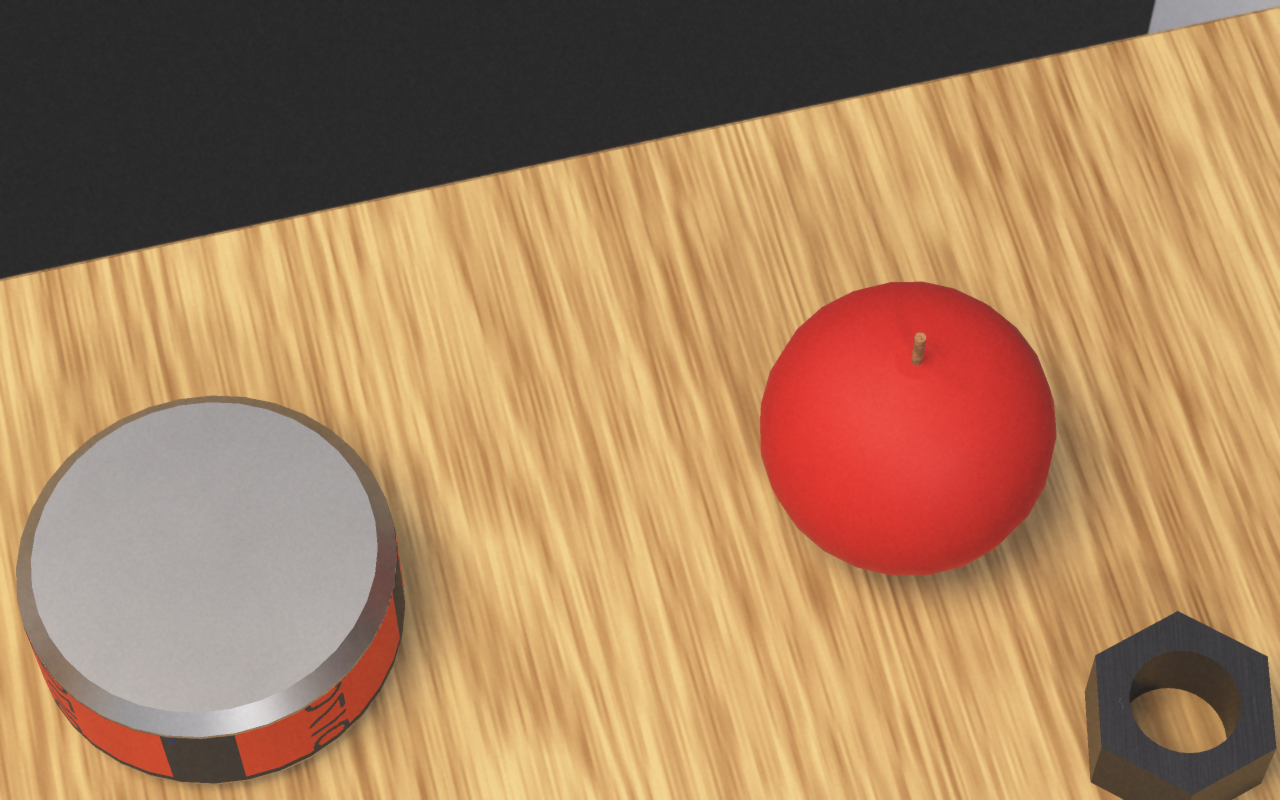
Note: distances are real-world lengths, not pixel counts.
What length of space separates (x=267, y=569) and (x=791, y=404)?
0.400 feet

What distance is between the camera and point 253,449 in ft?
2.379

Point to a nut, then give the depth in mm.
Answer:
[1196, 672], 724 mm

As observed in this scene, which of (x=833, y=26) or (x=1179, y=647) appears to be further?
(x=833, y=26)

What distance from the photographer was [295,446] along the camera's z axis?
72.6cm

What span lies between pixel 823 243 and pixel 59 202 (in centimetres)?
48.9

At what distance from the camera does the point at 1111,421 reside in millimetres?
768

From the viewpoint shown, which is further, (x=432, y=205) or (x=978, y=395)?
(x=432, y=205)

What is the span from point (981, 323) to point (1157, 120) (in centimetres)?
12.2

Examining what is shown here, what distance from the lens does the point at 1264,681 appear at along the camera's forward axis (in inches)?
28.05

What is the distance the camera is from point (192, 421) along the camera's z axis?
0.729 m

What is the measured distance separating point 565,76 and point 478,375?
45.6 centimetres

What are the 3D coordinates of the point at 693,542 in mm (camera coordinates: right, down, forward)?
(13, 33, 753)

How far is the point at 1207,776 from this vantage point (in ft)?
2.301

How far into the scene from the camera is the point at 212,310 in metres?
0.784

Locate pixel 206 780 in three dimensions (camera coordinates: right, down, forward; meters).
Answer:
(-0.097, 0.085, 0.717)

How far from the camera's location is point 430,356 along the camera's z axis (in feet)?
2.551

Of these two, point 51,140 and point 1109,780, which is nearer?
point 1109,780
